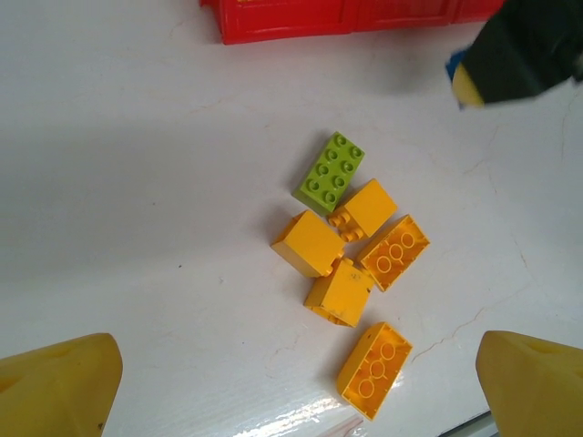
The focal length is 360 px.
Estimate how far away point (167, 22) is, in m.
0.284
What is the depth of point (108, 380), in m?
0.090
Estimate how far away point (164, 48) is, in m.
0.279
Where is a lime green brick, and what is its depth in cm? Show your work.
Pixel: (330, 167)
Edges: (314, 163), (347, 185)
Size in the image = √((347 - 314)² + (185 - 163)²) = 40 px
Physical size ≈ 3.1 cm
Distance = focal length × physical size / size in the image = 360 × 3.1 / 40 = 27.9 cm
